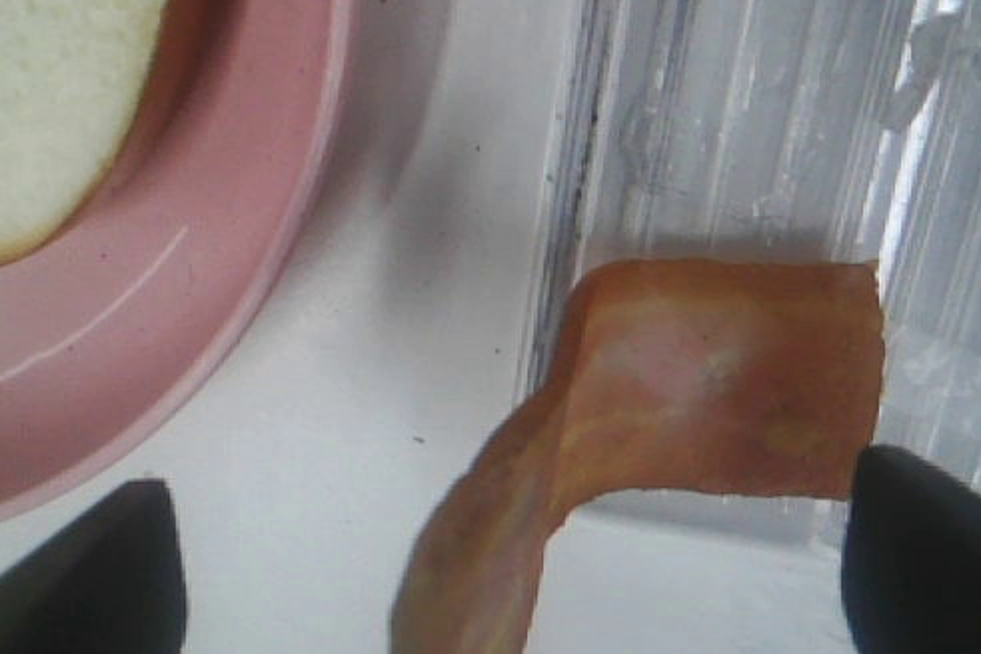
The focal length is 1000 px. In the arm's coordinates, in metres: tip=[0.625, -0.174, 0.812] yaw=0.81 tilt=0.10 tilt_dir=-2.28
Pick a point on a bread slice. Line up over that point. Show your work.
Bread slice: at (8, 133)
Spot straight below the gripper: (497, 536)
Gap right in the picture ~ -0.075 m
Gap up in the picture ~ 0.037 m
Picture right, in the arm's axes = (cos(yaw), sin(yaw)) = (cos(0.81), sin(0.81)) = (0.689, 0.724)
Picture up, in the arm's axes = (-sin(yaw), cos(yaw)) = (-0.724, 0.689)
Move = gap right * picture right + gap up * picture up = -0.075 * (0.689, 0.724) + 0.037 * (-0.724, 0.689) = (-0.078, -0.029) m
Target = tip + move = (0.625, -0.174) + (-0.078, -0.029) = (0.547, -0.203) m
Length of the move = sqrt((-0.078)**2 + (-0.029)**2) = 0.083 m
Lined up before moving (within 0.02 m)? 0.083 >= 0.02, so no
